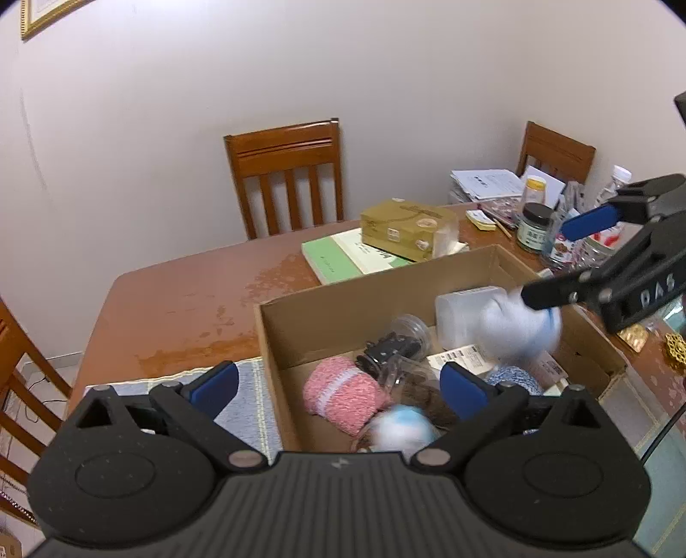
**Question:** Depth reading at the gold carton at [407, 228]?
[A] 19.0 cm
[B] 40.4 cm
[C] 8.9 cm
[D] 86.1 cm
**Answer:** [B] 40.4 cm

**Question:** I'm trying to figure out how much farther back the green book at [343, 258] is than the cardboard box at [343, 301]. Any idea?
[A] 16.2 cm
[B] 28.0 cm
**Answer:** [A] 16.2 cm

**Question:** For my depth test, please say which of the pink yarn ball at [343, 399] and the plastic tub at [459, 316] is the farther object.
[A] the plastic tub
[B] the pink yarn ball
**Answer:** [A] the plastic tub

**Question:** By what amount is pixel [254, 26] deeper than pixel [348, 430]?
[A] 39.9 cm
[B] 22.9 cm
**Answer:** [A] 39.9 cm

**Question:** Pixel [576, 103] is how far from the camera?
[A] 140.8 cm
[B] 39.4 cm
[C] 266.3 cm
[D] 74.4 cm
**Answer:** [D] 74.4 cm

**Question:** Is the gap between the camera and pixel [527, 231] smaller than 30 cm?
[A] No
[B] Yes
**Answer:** [A] No

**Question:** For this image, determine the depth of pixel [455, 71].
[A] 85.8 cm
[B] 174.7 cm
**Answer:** [A] 85.8 cm

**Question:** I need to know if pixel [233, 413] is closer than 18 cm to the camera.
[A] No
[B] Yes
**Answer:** [A] No

